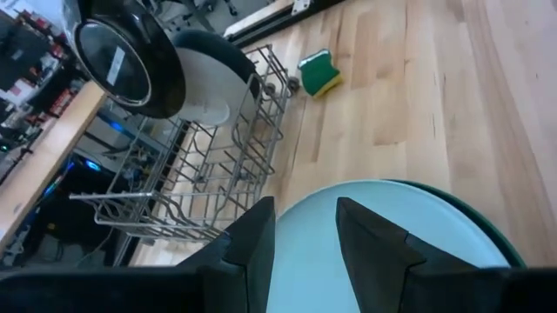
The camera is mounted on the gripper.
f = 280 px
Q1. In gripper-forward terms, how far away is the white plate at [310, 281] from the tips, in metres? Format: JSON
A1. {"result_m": 0.155}

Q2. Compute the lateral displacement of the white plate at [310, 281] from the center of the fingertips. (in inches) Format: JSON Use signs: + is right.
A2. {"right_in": 0.9}

